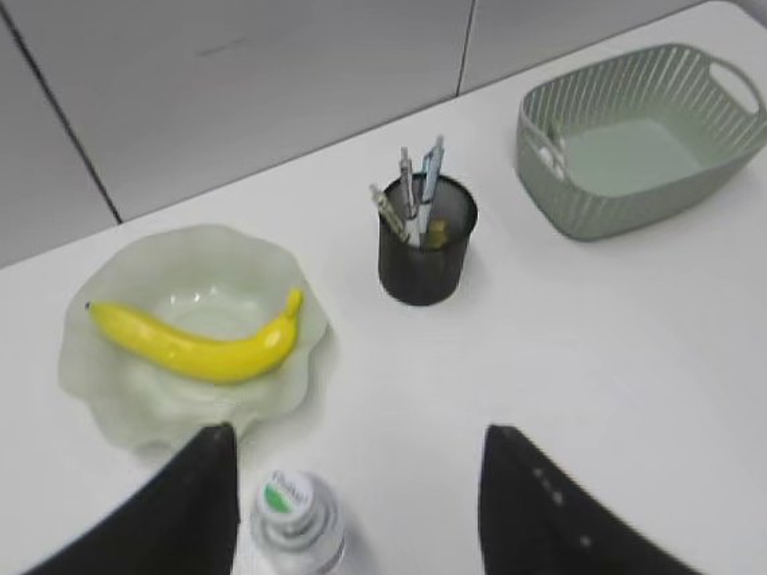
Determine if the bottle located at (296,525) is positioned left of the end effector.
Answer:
yep
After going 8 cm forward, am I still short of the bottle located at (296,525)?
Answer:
yep
